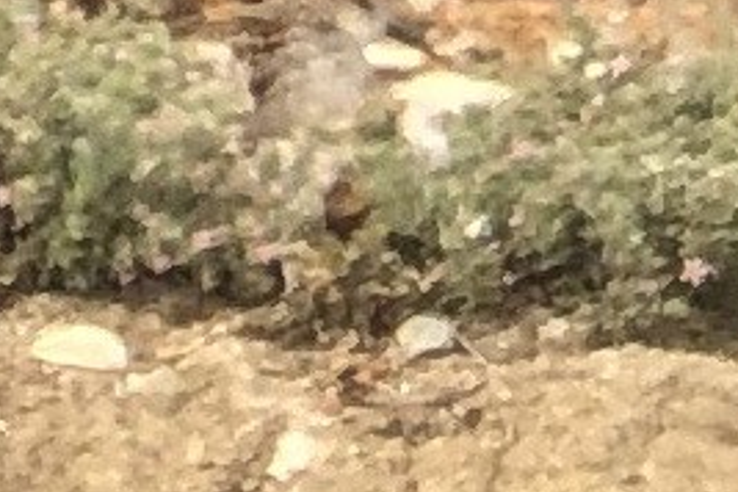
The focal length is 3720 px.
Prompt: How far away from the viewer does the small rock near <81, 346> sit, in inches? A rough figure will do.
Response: 63 in

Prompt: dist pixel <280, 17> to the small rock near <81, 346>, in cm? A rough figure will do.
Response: 25 cm

